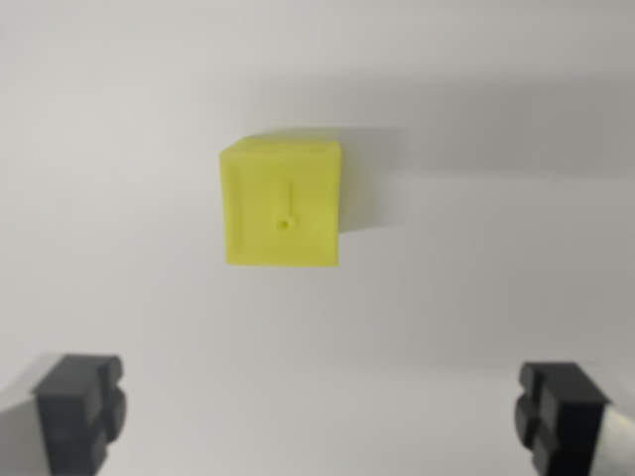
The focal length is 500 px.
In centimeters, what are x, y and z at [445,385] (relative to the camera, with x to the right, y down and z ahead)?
(7.5, 9.1, 31.4)

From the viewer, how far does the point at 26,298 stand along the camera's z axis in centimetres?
30.1

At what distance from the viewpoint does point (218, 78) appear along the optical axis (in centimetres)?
26.3

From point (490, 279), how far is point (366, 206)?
0.09 m

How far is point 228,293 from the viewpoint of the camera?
0.978 feet

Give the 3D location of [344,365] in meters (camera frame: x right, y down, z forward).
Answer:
(0.012, 0.078, 0.311)

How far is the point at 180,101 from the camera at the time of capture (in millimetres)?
267

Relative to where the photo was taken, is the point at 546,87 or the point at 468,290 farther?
the point at 468,290

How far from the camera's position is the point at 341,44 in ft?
0.85

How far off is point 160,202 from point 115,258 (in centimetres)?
4.4

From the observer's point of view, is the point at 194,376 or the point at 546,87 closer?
the point at 546,87

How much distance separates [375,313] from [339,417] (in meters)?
0.08

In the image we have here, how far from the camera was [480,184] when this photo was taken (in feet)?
0.91

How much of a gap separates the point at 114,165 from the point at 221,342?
12.0cm

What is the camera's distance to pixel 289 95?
0.27 m

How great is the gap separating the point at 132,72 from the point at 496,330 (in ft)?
0.82

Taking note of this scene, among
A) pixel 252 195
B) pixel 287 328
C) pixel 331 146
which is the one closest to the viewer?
pixel 252 195

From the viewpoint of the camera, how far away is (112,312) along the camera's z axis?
30.3cm

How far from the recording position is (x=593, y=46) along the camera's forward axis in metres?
0.26

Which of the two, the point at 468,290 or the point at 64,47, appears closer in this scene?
the point at 64,47

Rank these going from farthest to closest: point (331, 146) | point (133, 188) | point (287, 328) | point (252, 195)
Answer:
1. point (287, 328)
2. point (133, 188)
3. point (331, 146)
4. point (252, 195)

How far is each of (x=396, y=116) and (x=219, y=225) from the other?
0.378 feet

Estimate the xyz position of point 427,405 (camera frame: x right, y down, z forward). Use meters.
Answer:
(0.064, 0.105, 0.319)
